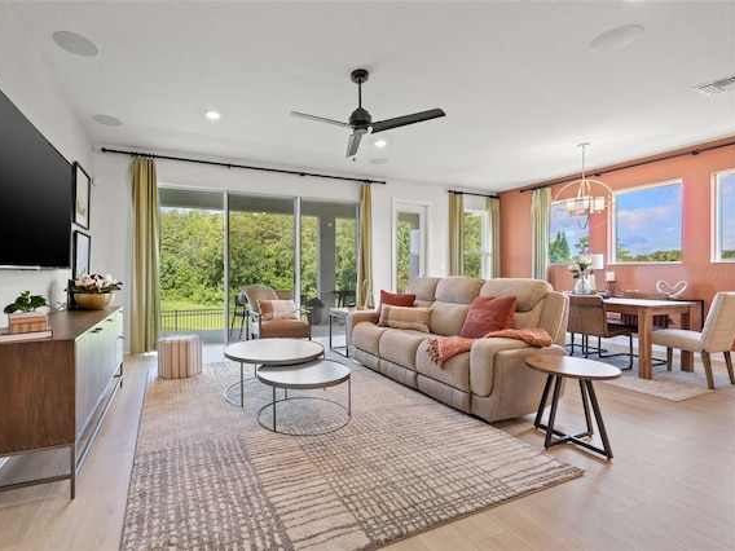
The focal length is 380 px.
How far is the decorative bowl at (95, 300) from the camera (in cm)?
307.6
